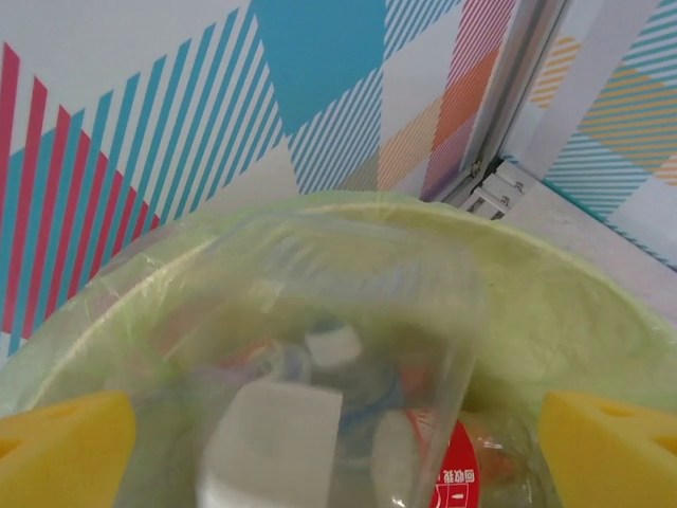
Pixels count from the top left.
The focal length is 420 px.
Are the gripper fingertips closer than 51 mm to the bin seen at (423, 212)? Answer: no
